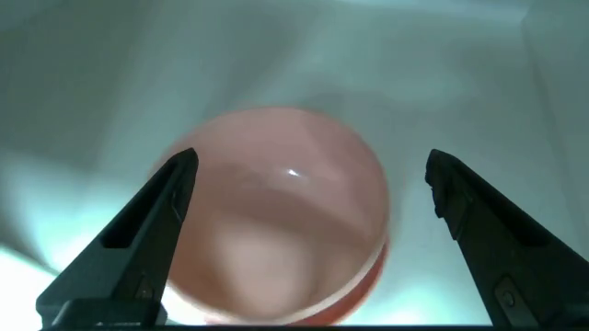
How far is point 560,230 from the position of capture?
21.6 centimetres

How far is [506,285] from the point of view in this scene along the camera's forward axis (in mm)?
77

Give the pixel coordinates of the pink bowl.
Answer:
(276,229)

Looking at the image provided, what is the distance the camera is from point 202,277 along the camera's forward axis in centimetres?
20.1

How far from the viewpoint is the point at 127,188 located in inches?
10.01

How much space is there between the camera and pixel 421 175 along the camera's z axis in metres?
0.247

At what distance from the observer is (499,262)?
80mm
